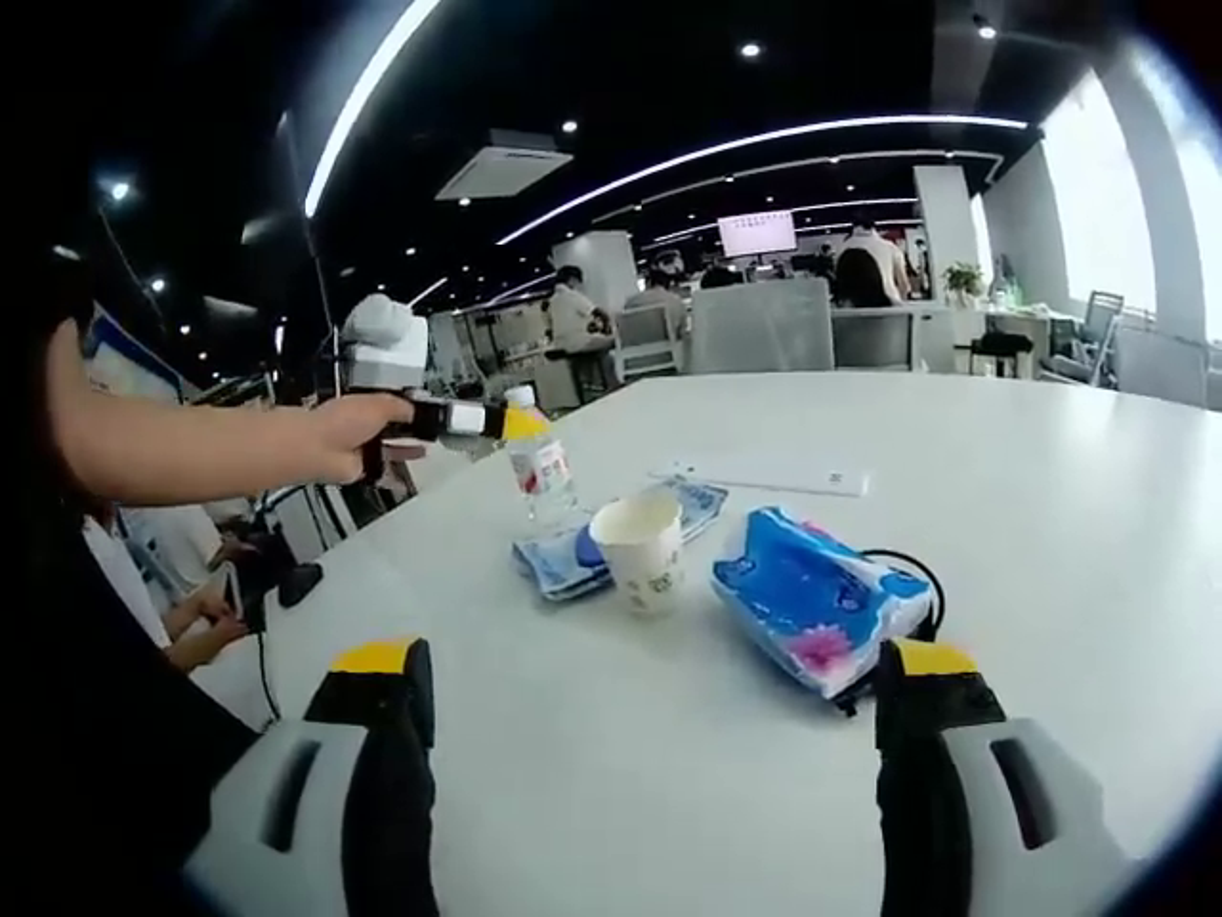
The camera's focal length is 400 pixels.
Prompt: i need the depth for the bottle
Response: Approximately 43.2 centimeters.

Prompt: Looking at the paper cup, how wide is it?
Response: About 6.0 centimeters across.

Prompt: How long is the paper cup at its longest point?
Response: 10.0 centimeters, roughly.

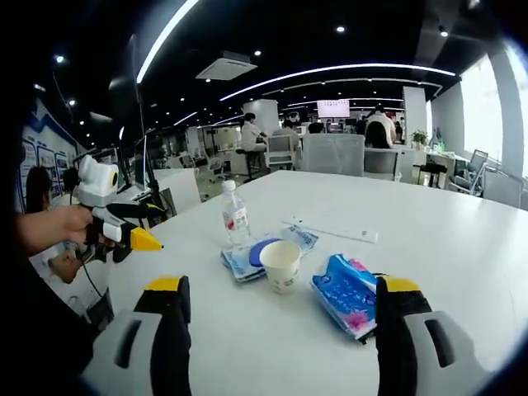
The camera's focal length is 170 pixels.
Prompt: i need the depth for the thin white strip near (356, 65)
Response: Approximately 270.9 centimeters.

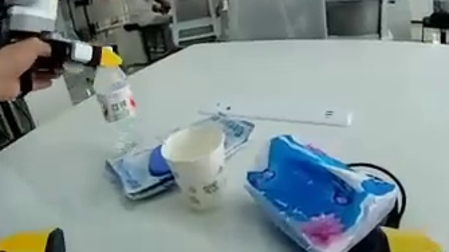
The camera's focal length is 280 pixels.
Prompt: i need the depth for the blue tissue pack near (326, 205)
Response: Approximately 23.3 centimeters.

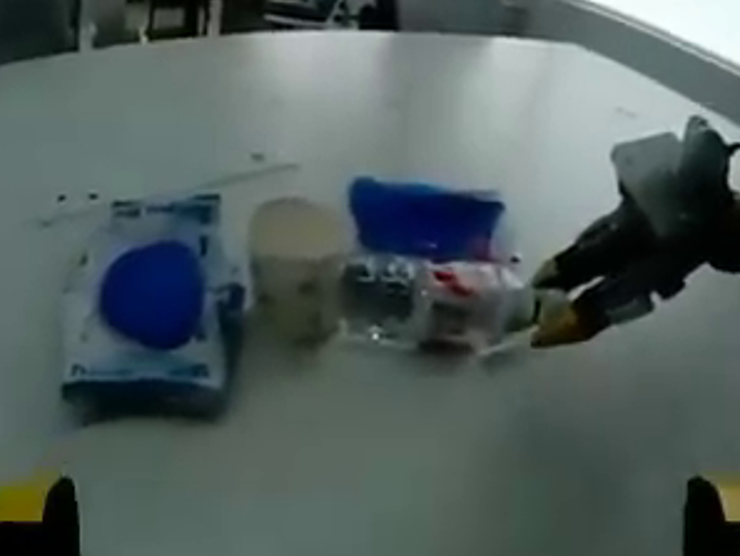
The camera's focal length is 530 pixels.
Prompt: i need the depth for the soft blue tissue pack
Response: Approximately 29.4 centimeters.

